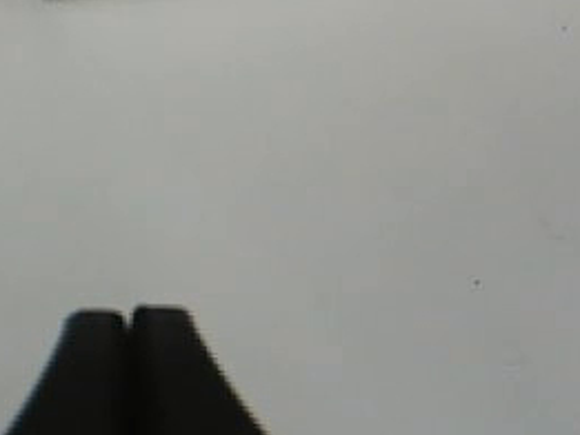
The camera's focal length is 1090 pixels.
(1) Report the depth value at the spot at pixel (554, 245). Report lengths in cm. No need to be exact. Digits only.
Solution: 46
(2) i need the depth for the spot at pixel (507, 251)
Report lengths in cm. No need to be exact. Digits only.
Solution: 45
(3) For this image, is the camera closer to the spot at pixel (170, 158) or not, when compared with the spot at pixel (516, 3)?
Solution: yes
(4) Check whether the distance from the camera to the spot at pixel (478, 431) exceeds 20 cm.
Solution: yes
